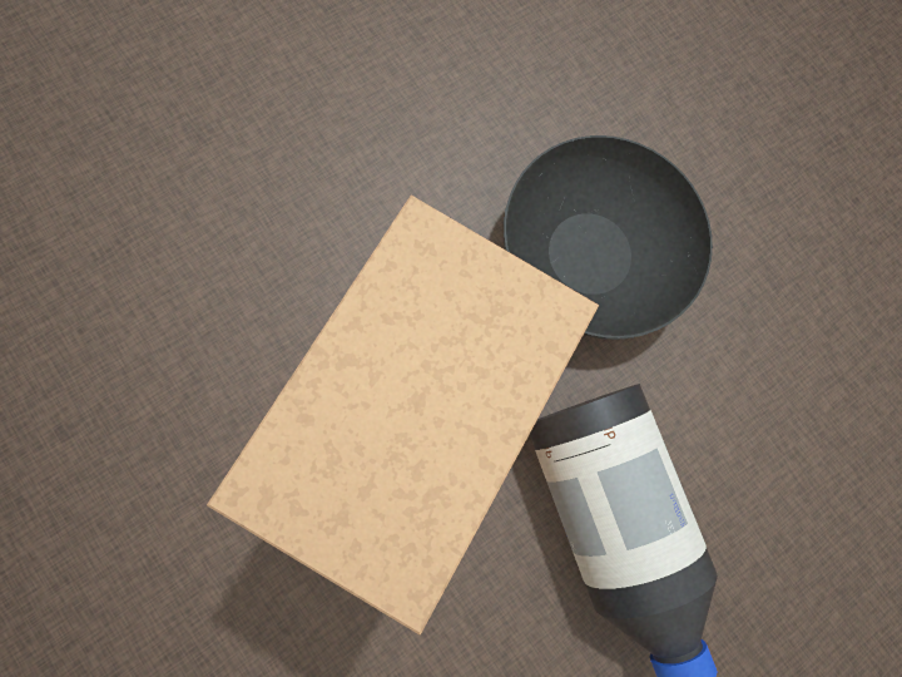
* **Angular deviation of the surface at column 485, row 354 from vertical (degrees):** 90
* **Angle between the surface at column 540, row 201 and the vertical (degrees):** 57
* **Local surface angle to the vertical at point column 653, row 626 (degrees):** 44
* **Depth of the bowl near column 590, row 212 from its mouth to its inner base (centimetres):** 3.5
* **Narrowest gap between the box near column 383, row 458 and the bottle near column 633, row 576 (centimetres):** 2.0
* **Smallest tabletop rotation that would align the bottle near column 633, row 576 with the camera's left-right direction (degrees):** 70
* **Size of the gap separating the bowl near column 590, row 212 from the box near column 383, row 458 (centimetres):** 3.4
